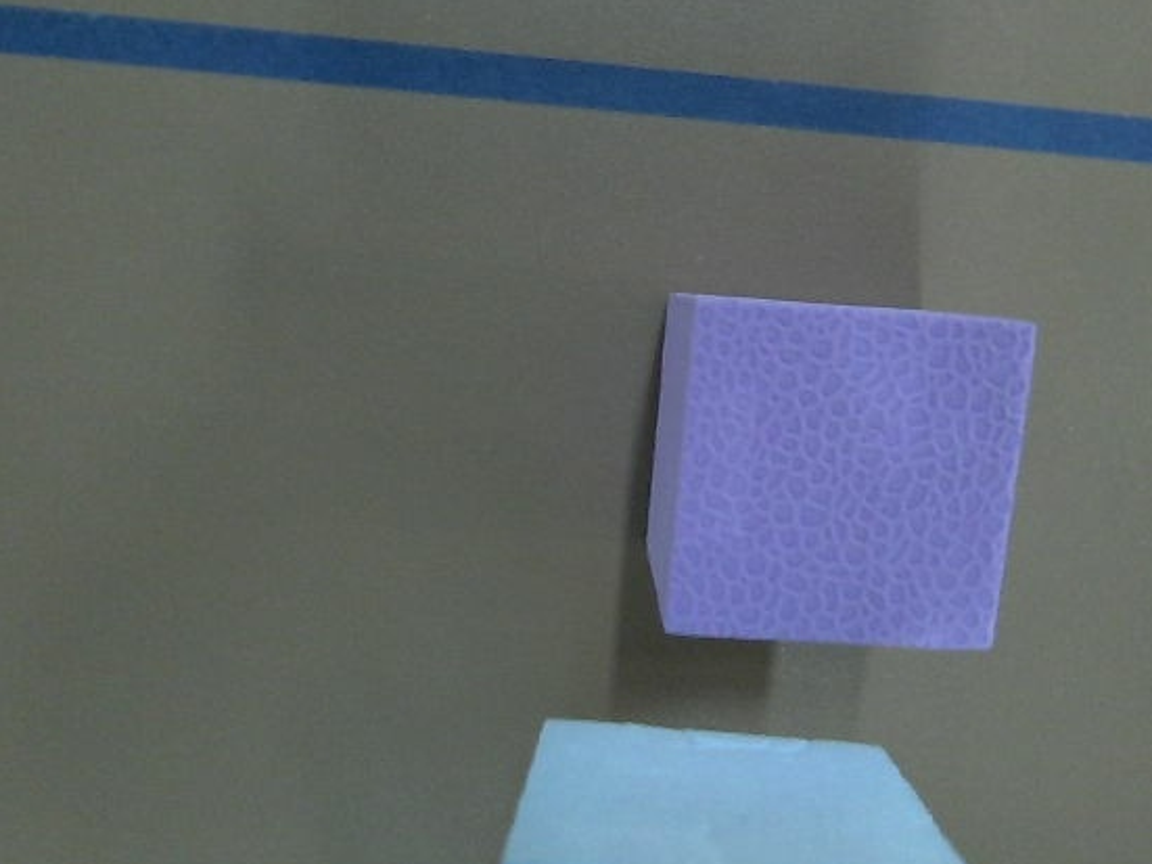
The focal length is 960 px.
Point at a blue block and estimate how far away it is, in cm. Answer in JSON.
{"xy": [739, 835], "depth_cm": 12.6}
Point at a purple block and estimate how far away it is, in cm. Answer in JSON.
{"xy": [841, 469], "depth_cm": 17.0}
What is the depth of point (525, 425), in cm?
22.7
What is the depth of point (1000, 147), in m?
0.222
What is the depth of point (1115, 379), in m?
0.232
